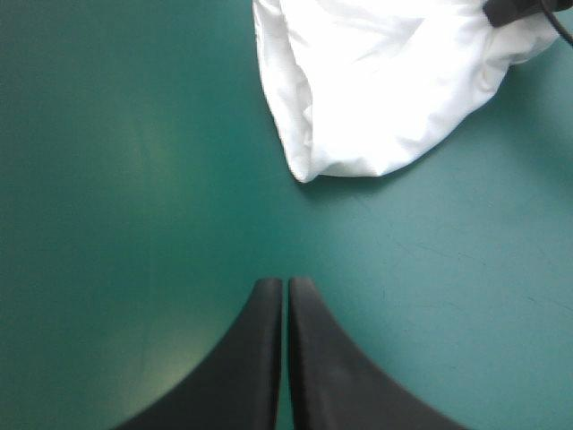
**Could you check which is nearer to the camera, the T-shirt at (385, 81) or point (295, 332)?**
point (295, 332)

**Distance of point (387, 88) from the lens in centimetres?**
42.0 centimetres

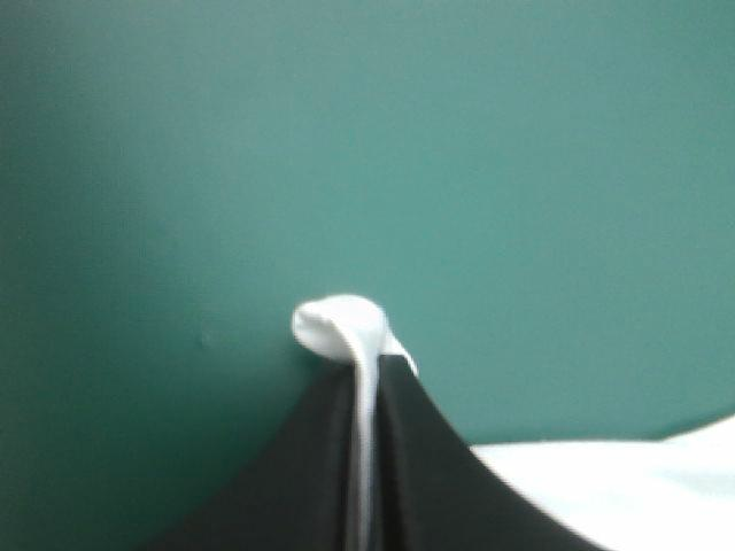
**Could you check which is nearer to the camera, point (18, 397) or point (457, 225)?**
point (18, 397)

**Distance of point (463, 326) from the lens in centimetres?**
13.6 centimetres

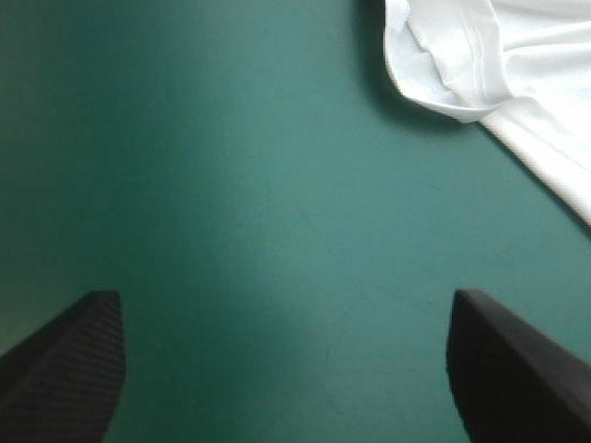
**Distance of the T-shirt at (534, 45) from the lens in centimetres?**
38.8 centimetres

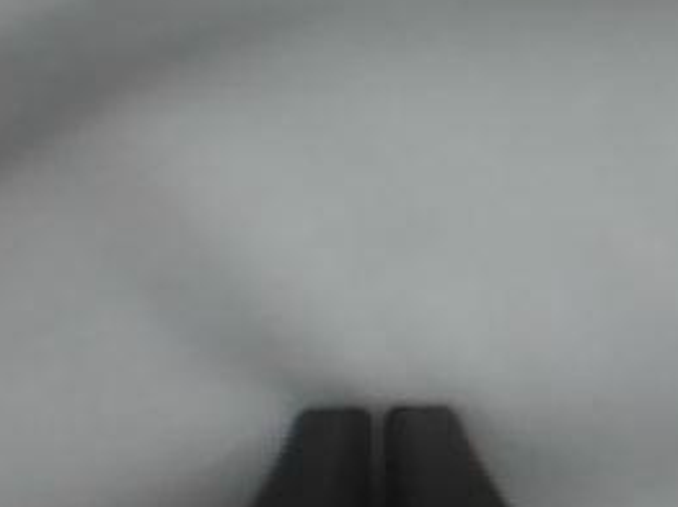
**Distance of point (459, 241) from the lens in centimetres?**
12.4 centimetres

